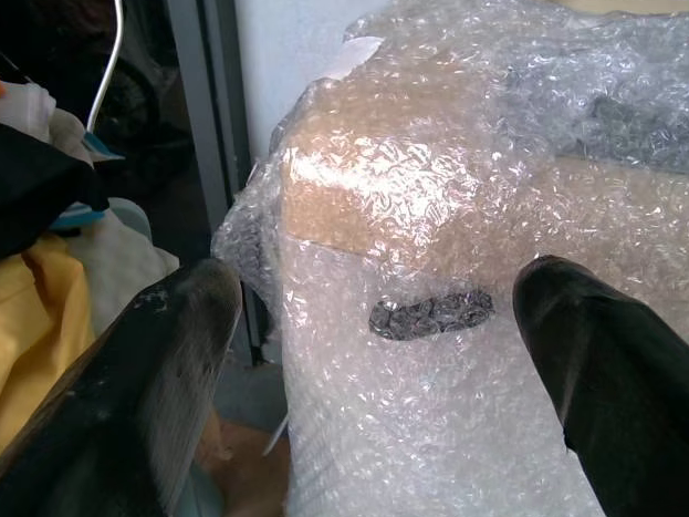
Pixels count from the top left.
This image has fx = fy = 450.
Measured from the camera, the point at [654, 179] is 146 millimetres away.
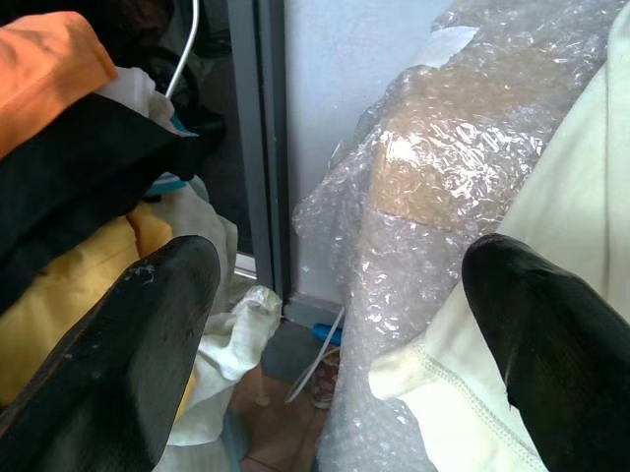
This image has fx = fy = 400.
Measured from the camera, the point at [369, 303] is 223 millimetres away.
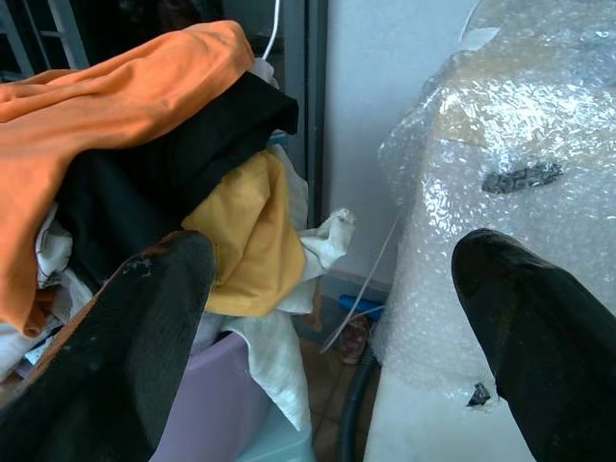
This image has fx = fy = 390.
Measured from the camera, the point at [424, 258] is 370 millimetres away.
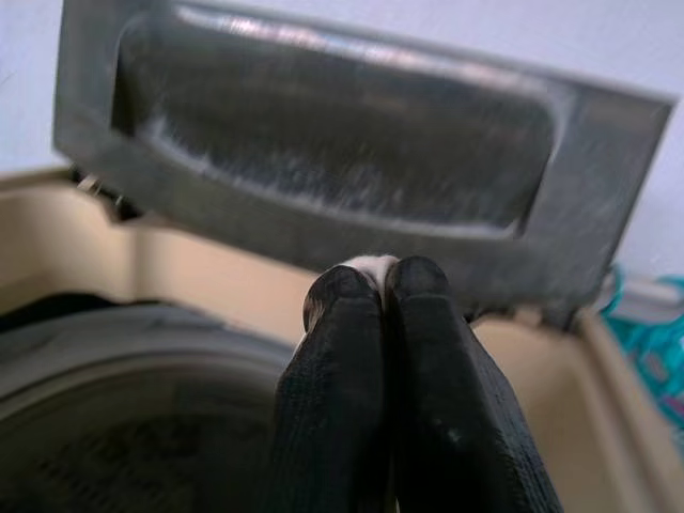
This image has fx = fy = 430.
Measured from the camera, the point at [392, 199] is 292 millimetres away.
